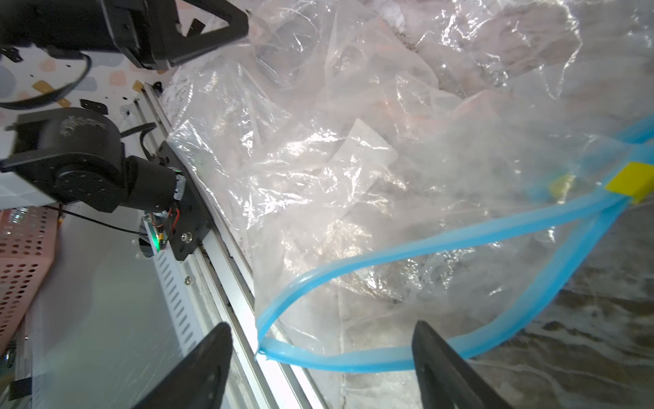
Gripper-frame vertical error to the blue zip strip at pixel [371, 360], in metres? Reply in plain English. For the arm to point straight at the blue zip strip at pixel [371, 360], its up/down shift in gripper coordinates is 0.079 m down.
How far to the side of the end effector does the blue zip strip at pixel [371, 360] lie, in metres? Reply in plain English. Laterally, the blue zip strip at pixel [371, 360] lies away from the gripper tips by 0.034 m to the right.
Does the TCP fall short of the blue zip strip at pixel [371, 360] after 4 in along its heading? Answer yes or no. no
